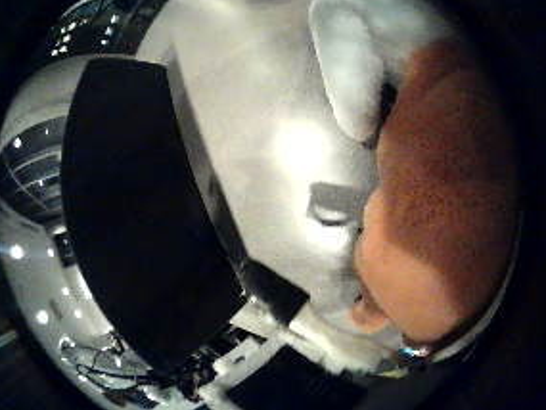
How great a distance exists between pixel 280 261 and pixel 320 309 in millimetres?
64

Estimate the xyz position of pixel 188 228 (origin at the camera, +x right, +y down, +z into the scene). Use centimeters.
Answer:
(-8.5, 2.6, 13.1)

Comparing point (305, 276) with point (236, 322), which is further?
point (236, 322)

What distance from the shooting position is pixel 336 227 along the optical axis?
0.305ft

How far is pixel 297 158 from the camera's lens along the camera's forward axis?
0.092m

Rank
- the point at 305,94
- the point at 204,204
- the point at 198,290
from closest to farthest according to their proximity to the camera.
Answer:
the point at 305,94 → the point at 198,290 → the point at 204,204

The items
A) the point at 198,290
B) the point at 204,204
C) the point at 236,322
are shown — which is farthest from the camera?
the point at 236,322

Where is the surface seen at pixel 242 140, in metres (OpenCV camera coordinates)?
(-0.025, -0.052, 0.109)

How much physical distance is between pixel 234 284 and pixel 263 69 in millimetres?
215

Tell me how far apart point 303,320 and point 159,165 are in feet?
0.745

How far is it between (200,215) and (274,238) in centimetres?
8.8

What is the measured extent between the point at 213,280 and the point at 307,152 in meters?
0.151

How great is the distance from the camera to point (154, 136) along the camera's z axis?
4.52 inches

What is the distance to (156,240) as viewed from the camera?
0.329 feet

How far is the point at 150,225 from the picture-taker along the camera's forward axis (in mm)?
99

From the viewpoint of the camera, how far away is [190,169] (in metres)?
0.151

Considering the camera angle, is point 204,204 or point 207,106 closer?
point 207,106

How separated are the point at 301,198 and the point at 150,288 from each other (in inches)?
5.56

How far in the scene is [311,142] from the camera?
0.278ft

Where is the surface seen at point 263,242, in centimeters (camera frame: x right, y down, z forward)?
(-0.8, 3.4, 12.9)

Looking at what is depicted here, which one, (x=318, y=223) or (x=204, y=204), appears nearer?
(x=318, y=223)

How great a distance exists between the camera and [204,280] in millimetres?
128

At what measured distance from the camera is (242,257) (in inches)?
5.92
